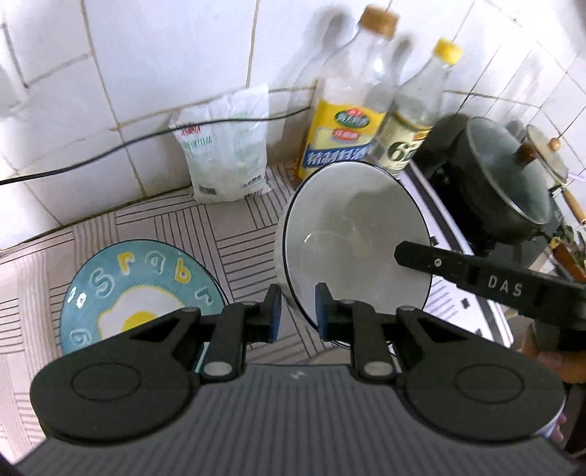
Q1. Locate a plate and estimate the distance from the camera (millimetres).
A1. <146, 289>, 283 millimetres

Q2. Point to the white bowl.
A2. <351, 234>

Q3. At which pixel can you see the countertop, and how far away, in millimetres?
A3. <227, 227>, 346 millimetres

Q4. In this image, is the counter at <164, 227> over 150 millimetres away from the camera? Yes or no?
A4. Yes

